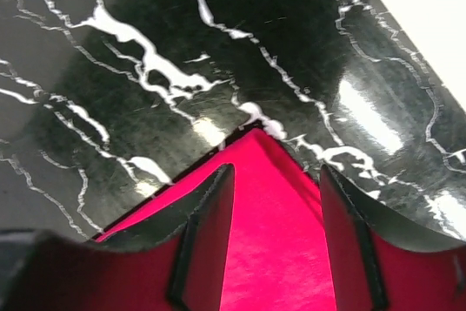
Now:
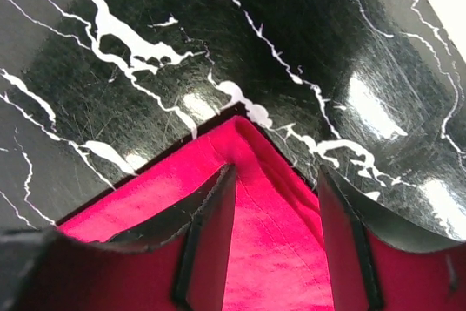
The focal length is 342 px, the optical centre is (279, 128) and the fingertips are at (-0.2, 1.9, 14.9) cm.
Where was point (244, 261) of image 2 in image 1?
[264, 257]
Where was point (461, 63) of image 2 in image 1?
[436, 78]
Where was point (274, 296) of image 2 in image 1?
[291, 290]
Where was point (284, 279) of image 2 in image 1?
[300, 272]
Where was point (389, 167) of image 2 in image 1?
[385, 168]
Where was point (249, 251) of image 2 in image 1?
[269, 246]
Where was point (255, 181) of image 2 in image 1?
[272, 185]
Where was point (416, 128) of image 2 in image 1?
[405, 134]
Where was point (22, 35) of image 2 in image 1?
[85, 73]
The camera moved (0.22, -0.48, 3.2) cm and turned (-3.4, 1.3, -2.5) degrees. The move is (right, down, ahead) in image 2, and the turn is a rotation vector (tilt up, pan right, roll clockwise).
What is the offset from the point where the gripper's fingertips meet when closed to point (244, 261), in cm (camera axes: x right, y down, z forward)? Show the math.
Same point in image 1: (264, 257)
Lens distortion: small
Without the rotation = (264, 257) rotated by (3.4, -1.3, 2.5) degrees = (252, 234)
Parallax in y = 234 - 261 = -27 px
Pixels from centre = 234 - 128 = 106 px
Depth = (focal length * move down - pixels from centre * move ahead) / parallax = (342 * (-0.48) - 106 * 3.2) / (-27) = (-164.16 - 339.2) / (-27) = -503.36 / (-27) = 18.6 cm
Right of the camera = (x - centre x) * depth / focal length = (244 - 279) * 18.6 / 342 = -1.9 cm
Down from the camera = (y - centre y) * depth / focal length = (261 - 128) * 18.6 / 342 = 7.2 cm
Offset = (right, down, depth) - fingertips = (-1.9, 7.2, 18.6) - (-0.2, 1.9, 14.9) = (-1.7, 5.3, 3.7) cm
Is that point where the fingertips would close? no
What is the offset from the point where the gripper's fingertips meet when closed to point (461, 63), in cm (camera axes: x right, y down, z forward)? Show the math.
Same point in image 1: (436, 78)
Lens distortion: small
Without the rotation = (436, 78) rotated by (3.4, -1.3, 2.5) degrees = (431, 64)
Parallax in x = 431 - 461 = -30 px
Pixels from centre = 431 - 279 = 152 px
Depth = (focal length * move right - pixels from centre * move ahead) / parallax = (342 * 0.22 - 152 * 3.2) / (-30) = (75.24 - 486.4) / (-30) = -411.16 / (-30) = 13.7 cm
Right of the camera = (x - centre x) * depth / focal length = (461 - 279) * 13.7 / 342 = 7.3 cm
Down from the camera = (y - centre y) * depth / focal length = (63 - 128) * 13.7 / 342 = -2.6 cm
Offset = (right, down, depth) - fingertips = (7.3, -2.6, 13.7) - (-0.2, 1.9, 14.9) = (7.5, -4.5, -1.2) cm
Is that point where the fingertips would close? no
